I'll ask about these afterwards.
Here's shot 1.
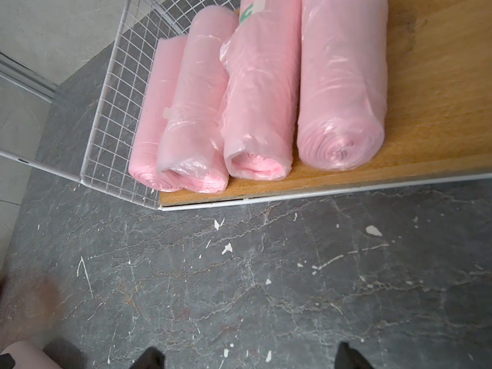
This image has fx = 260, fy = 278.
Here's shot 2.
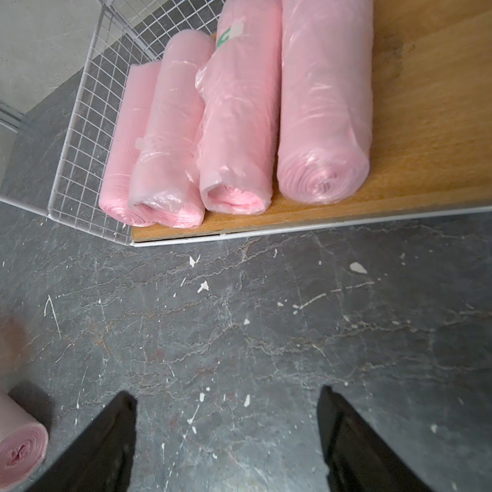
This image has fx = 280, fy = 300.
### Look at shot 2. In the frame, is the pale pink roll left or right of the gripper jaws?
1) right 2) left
1

